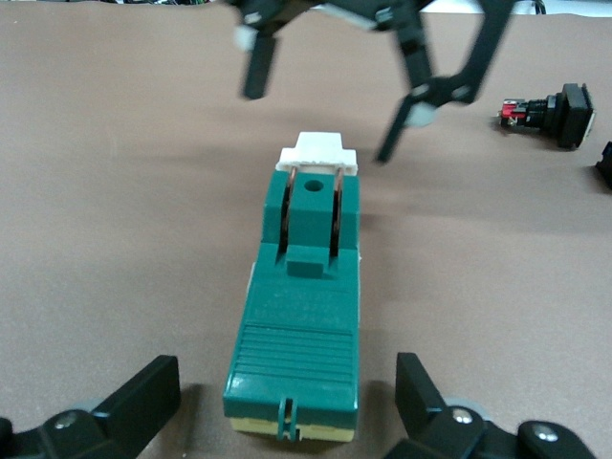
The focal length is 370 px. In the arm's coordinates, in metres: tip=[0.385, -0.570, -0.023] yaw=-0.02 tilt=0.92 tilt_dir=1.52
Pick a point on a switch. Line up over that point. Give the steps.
Switch: at (300, 307)
Where the gripper would land: (285, 373)
Gap right in the image ≈ 0.007 m
Gap up in the image ≈ 0.003 m
Image right, in the arm's axes = (cos(yaw), sin(yaw)) = (cos(-0.02), sin(-0.02)) = (1.000, -0.020)
Image up, in the arm's axes = (-sin(yaw), cos(yaw)) = (0.020, 1.000)
Move = gap right * image right + gap up * image up = 0.007 * (1.000, -0.020) + 0.003 * (0.020, 1.000) = (0.007, 0.003) m
Target = tip + move = (0.385, -0.570) + (0.007, 0.003) = (0.392, -0.567) m
Distance to move = sqrt(0.007^2 + 0.003^2) = 0.008 m
Already lined up (within 0.02 m)? 0.008 < 0.02, so yes
